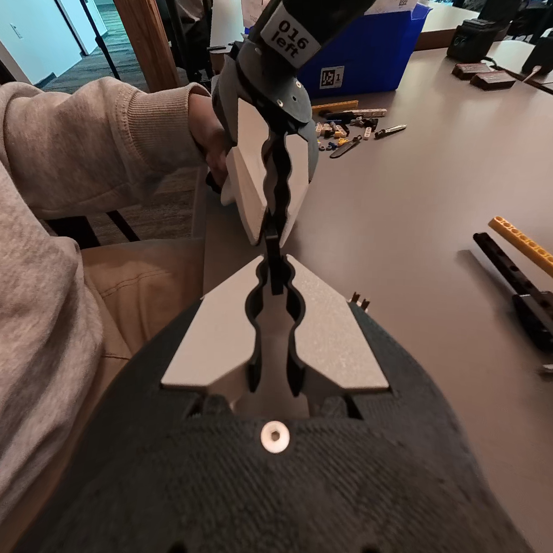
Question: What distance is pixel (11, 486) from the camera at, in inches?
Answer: Roughly 4.9 inches from the viewpoint.

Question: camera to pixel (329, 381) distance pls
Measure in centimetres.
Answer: 6.5 centimetres or so.

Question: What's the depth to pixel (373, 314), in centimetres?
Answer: It's roughly 18.6 centimetres from the lens.

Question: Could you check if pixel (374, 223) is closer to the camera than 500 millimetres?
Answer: yep

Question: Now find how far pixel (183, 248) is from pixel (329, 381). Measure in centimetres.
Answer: Roughly 28.7 centimetres in a straight line.

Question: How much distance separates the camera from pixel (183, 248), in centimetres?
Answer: Estimated at 30.7 centimetres.

